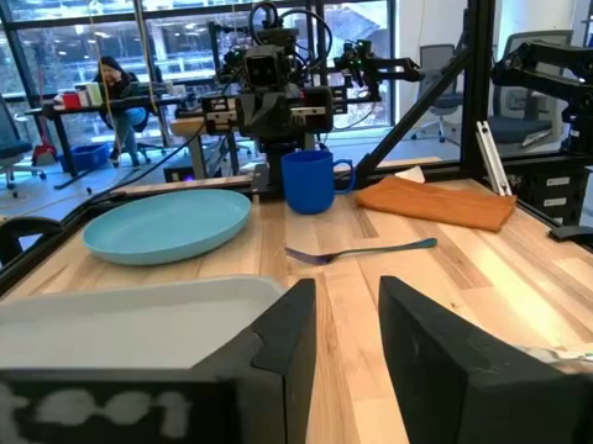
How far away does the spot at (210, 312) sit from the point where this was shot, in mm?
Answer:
441 mm
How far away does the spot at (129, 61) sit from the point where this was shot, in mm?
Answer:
4452 mm
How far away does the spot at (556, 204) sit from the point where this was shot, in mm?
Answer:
818 mm
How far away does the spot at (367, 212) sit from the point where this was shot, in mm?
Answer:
671 mm
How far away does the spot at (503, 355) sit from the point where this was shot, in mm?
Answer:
63 mm
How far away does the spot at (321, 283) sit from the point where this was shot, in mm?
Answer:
475 mm
